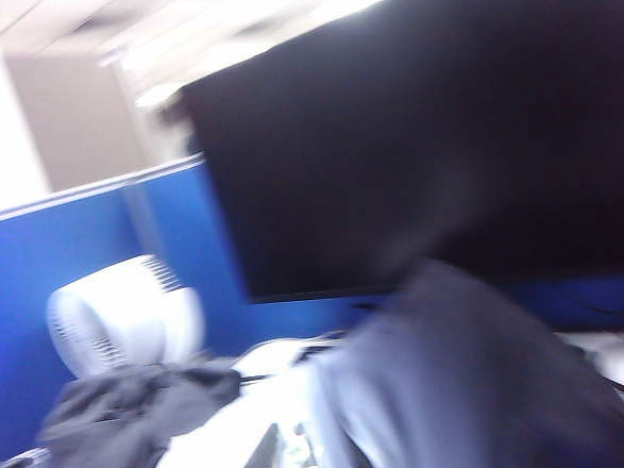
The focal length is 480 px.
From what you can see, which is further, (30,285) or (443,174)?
(30,285)

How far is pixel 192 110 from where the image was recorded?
731 mm

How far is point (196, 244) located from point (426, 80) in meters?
0.63

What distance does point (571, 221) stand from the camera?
1.713ft

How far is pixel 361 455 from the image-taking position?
0.39 meters

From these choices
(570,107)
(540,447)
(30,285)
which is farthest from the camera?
(30,285)

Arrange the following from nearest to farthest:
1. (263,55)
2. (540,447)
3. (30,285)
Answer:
1. (540,447)
2. (263,55)
3. (30,285)

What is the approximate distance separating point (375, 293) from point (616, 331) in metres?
0.35

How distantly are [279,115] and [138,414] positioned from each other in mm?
447

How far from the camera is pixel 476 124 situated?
0.54 m

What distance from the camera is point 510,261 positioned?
0.57 meters

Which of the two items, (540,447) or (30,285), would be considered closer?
(540,447)

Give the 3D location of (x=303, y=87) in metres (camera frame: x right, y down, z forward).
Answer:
(-0.011, -0.187, 0.623)

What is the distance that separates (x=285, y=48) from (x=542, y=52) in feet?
0.99

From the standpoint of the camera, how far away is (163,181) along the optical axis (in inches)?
39.46

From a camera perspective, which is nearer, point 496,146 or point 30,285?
point 496,146

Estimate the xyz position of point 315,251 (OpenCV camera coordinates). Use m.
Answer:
(0.005, 0.026, 0.719)

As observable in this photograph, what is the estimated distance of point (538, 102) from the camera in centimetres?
49.7

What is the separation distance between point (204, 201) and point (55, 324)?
1.122 feet

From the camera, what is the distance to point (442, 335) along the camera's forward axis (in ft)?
1.43

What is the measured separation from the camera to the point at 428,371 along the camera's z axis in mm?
410

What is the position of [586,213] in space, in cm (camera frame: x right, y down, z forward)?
(29.4, -2.2, 51.1)

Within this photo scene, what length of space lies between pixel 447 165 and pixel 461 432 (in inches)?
12.47
